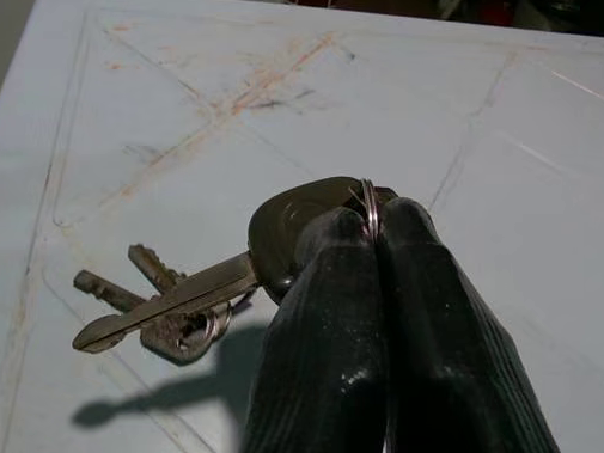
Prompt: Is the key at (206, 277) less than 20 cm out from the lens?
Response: Yes.

